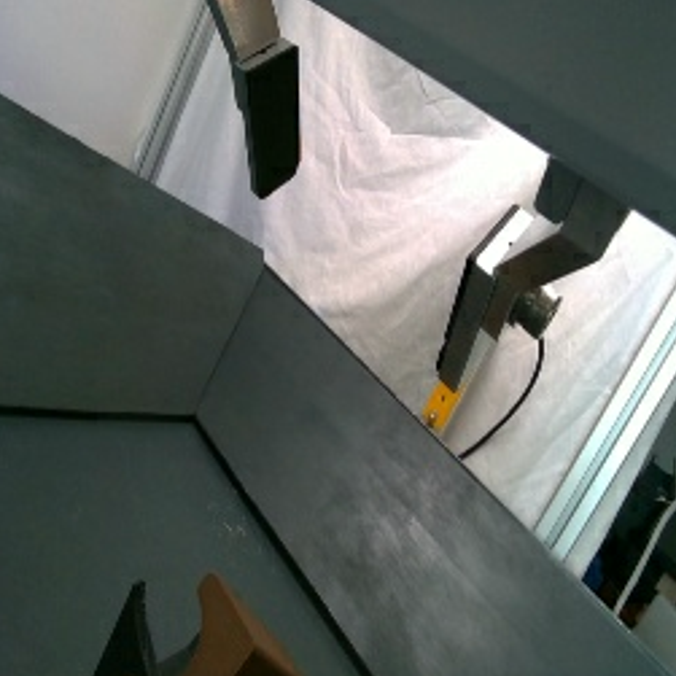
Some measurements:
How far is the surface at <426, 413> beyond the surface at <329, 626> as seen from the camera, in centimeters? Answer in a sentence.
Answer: The surface at <426, 413> sits deeper in the scene than the surface at <329, 626>, by 17cm.
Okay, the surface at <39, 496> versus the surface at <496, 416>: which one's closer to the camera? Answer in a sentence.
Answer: Comparing the surface at <39, 496> and the surface at <496, 416>, the smaller distance from the camera belongs to the surface at <39, 496>.
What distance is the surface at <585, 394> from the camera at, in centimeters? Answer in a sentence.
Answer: The camera is separated from the surface at <585, 394> by 52cm.
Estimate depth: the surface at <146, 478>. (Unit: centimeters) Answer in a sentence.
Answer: In this image, the depth of the surface at <146, 478> is roughly 39cm.
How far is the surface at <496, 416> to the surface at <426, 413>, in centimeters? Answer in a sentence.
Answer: The Euclidean distance from the surface at <496, 416> to the surface at <426, 413> measures 10cm.
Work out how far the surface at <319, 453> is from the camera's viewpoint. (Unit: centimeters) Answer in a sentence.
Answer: The distance between the lens and the surface at <319, 453> is 49cm.
